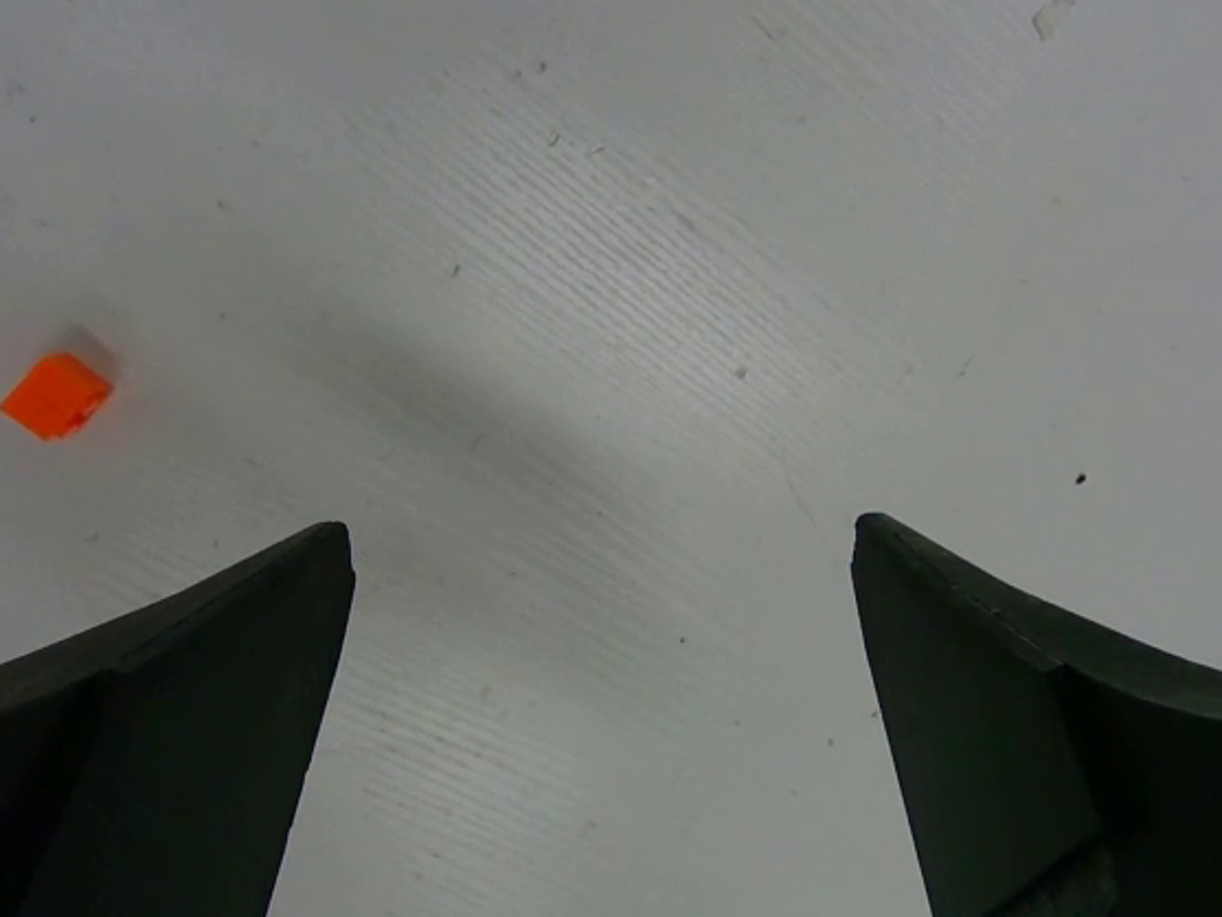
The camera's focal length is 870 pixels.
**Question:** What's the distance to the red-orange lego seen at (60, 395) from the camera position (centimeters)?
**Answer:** About 20.4 centimeters.

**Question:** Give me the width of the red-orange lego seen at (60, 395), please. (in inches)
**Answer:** About 0.8 inches.

